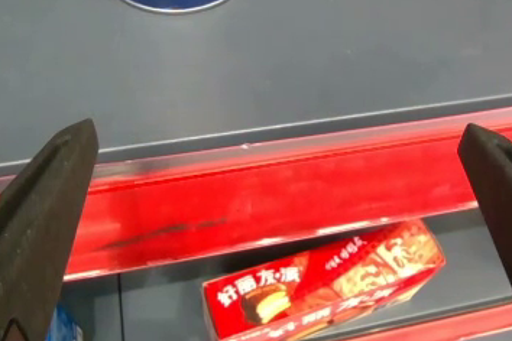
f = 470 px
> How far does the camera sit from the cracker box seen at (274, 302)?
It's roughly 42.9 centimetres from the lens.
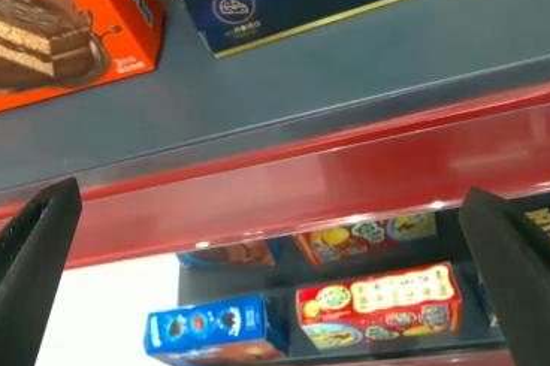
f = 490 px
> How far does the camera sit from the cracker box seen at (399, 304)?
It's roughly 45.5 centimetres from the lens.
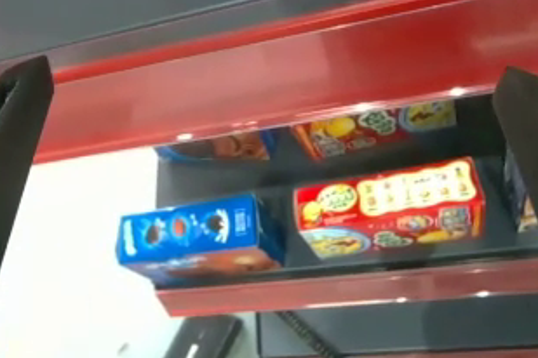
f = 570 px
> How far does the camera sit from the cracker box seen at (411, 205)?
It's roughly 45.7 centimetres from the lens.
